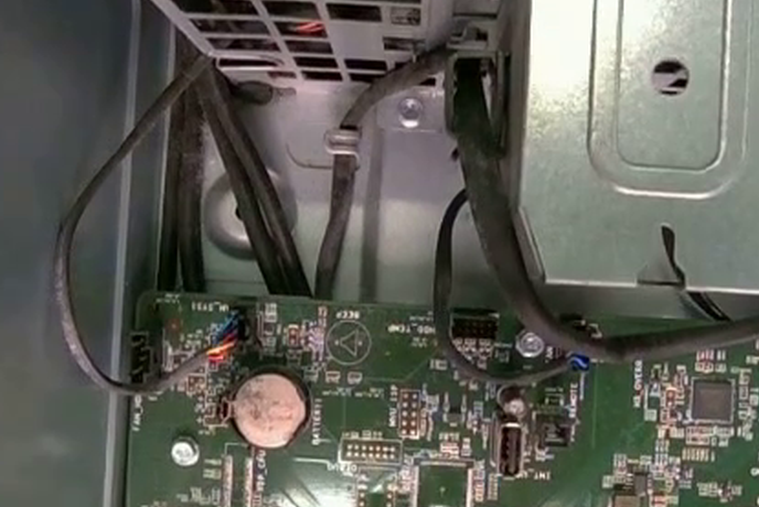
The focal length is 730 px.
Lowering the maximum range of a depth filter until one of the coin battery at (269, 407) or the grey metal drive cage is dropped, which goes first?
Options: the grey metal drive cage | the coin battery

the coin battery

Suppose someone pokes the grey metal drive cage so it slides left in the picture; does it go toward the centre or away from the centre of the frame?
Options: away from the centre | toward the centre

toward the centre

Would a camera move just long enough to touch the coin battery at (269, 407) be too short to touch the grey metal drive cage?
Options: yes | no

no

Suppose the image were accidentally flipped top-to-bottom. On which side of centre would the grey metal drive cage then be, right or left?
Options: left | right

right

